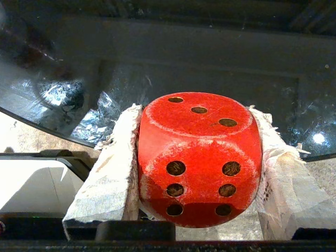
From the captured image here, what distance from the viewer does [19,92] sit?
0.691ft

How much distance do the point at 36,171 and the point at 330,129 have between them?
1.412ft

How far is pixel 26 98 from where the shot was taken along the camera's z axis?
0.688 ft

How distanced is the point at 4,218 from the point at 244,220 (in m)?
0.547

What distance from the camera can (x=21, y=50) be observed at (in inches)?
8.46

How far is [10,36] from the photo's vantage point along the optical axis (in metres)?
0.214

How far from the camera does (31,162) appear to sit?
1.305ft

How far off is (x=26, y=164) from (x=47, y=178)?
0.045 m

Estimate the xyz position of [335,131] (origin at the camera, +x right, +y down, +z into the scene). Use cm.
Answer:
(14.4, 0.5, 18.7)

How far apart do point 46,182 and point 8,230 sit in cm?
10.6

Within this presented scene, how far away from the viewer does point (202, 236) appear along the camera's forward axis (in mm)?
618

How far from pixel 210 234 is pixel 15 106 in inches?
22.50

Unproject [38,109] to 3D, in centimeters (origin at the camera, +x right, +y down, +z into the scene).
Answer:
(-11.8, -1.5, 20.8)

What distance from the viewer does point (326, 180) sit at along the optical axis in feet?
1.920

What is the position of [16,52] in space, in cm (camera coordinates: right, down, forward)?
(-14.3, -6.9, 21.4)

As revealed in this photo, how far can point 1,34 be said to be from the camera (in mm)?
213

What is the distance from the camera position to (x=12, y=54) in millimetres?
214
